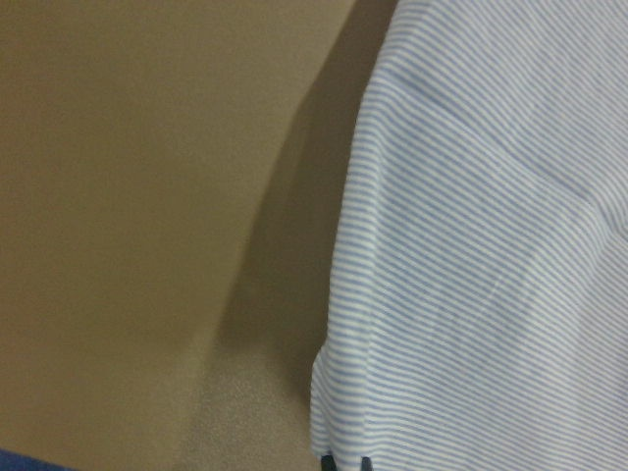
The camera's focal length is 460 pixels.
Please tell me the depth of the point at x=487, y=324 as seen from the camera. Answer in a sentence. The camera is 181 millimeters from the point at x=487, y=324.
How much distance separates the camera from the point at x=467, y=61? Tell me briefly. Approximately 158 millimeters.
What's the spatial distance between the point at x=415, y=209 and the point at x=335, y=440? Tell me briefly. About 81 millimeters, straight-line.
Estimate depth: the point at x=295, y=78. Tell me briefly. Maybe 151 millimeters.
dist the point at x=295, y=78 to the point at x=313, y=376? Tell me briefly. Around 98 millimeters.
